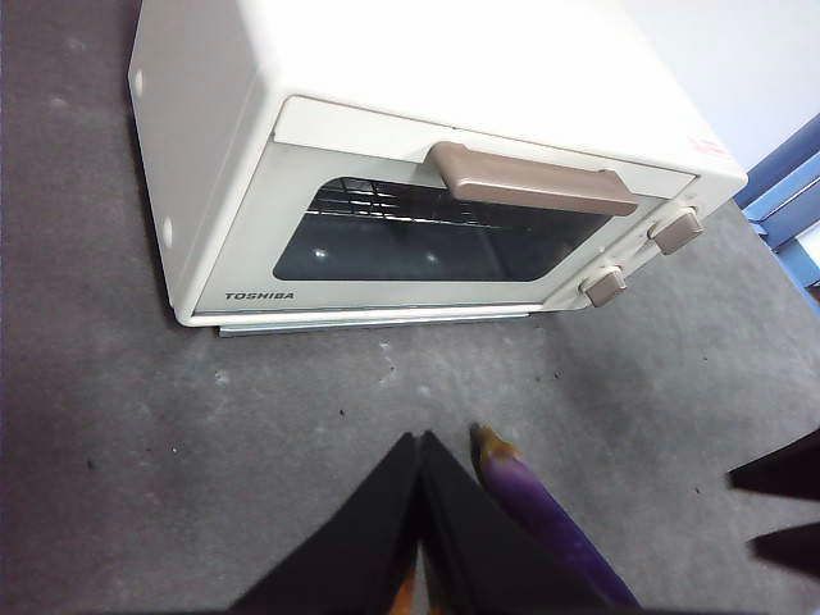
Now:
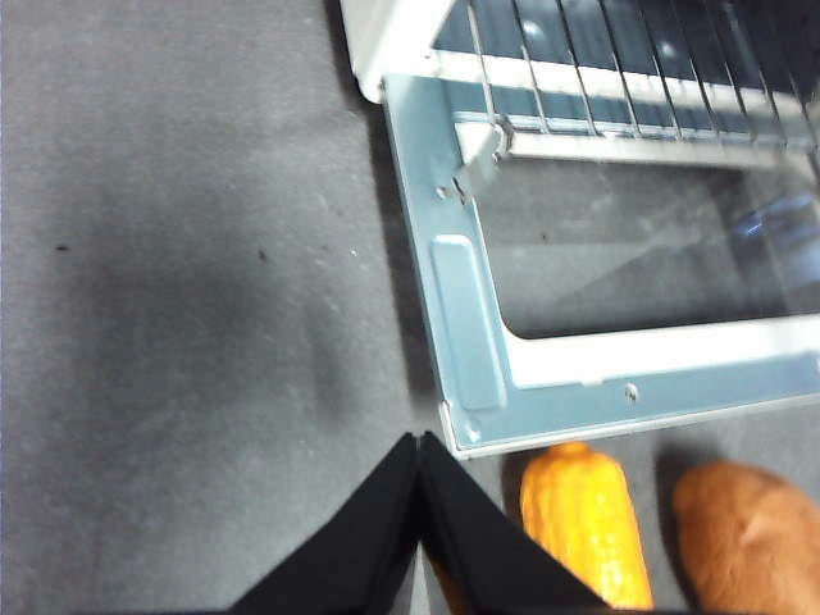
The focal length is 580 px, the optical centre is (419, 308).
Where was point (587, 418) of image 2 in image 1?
hidden
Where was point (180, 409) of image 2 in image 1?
out of view
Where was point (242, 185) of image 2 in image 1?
[73, 405]
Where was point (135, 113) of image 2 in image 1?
out of view
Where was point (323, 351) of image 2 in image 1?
[146, 542]
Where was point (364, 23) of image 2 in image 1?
[176, 275]
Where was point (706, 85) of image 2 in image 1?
[455, 283]
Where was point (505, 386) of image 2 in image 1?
hidden
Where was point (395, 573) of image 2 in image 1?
on the gripper
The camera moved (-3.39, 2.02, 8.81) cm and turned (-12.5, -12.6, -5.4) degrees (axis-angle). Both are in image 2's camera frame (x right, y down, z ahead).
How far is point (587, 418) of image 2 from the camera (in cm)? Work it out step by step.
In image 1: hidden, so can't triangulate
Depth ≈ 23.0 cm
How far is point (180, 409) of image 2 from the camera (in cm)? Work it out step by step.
In image 1: out of view, so can't triangulate
Depth ≈ 22.1 cm
